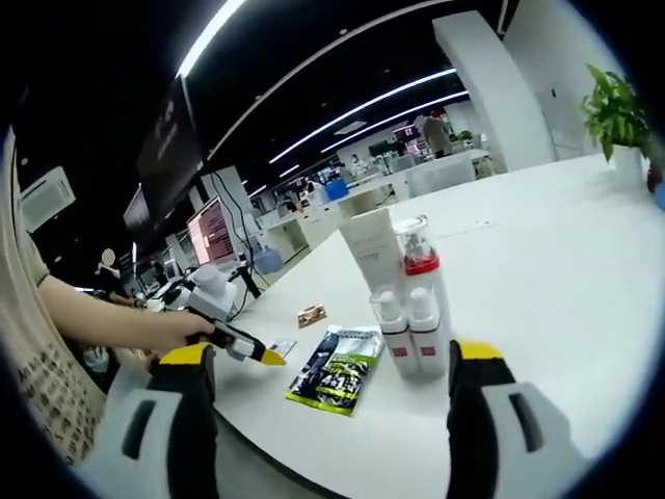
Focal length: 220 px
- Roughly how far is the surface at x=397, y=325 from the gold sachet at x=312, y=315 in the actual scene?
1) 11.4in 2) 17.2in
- 1
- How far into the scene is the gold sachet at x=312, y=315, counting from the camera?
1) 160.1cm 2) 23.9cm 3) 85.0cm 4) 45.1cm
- 4
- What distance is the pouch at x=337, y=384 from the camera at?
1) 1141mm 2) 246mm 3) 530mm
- 2
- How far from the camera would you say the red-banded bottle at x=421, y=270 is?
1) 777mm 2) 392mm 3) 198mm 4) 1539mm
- 3
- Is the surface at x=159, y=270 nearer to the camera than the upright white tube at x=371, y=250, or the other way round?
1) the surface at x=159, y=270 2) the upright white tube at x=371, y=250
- 2
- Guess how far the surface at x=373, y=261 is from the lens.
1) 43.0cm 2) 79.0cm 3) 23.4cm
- 3
